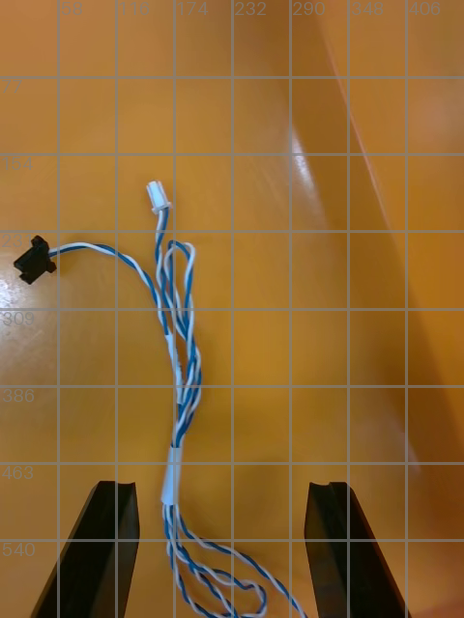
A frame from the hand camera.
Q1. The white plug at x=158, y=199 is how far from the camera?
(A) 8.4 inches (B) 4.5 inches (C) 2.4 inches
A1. (B)

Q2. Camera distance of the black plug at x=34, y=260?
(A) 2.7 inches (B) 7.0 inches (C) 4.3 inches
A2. (C)

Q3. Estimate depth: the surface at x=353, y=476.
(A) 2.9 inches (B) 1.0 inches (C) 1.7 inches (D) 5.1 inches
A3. (D)

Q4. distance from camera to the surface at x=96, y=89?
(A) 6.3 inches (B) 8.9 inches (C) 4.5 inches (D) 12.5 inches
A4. (C)

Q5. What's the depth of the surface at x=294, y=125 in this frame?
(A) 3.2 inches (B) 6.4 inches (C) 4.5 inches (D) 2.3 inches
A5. (C)

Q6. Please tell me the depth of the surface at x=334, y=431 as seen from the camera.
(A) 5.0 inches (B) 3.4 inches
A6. (A)

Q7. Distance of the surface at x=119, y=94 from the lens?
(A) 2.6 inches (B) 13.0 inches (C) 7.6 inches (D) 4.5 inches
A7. (D)

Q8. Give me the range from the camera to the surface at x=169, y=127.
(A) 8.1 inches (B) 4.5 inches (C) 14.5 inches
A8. (B)

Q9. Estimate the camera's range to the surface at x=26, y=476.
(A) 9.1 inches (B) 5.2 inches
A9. (B)

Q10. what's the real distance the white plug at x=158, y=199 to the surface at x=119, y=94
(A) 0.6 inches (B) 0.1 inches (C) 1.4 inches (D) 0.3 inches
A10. (C)

